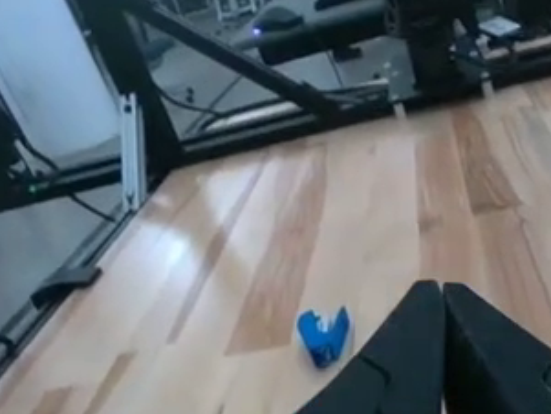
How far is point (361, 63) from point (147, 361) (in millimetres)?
841

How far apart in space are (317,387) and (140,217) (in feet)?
1.31

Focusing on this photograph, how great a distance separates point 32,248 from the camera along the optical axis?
310.1cm

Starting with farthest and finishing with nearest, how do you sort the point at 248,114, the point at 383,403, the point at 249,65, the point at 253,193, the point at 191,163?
1. the point at 248,114
2. the point at 191,163
3. the point at 249,65
4. the point at 253,193
5. the point at 383,403

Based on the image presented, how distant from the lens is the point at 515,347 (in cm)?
7.2

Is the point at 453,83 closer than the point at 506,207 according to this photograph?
No

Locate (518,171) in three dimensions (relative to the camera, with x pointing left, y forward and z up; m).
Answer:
(-0.207, 0.479, 0.031)

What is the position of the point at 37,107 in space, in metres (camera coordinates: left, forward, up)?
(1.461, 4.080, 0.629)

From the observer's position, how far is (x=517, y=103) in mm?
616

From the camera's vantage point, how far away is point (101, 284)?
0.57m

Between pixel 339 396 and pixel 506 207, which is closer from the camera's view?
pixel 339 396

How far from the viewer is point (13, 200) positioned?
0.88m

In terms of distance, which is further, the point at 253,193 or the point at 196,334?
the point at 253,193

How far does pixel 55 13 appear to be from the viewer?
12.790 ft

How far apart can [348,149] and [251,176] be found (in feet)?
0.37

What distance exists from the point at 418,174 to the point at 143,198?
33.9cm

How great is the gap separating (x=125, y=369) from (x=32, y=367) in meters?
0.09

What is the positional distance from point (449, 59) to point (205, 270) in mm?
379

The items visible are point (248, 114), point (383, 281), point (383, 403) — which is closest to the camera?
point (383, 403)

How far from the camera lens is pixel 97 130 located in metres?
4.12

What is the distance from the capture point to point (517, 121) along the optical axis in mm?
571

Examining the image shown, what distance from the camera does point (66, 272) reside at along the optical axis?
59.8cm

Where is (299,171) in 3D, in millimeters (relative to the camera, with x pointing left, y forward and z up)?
(-28, 656, 39)
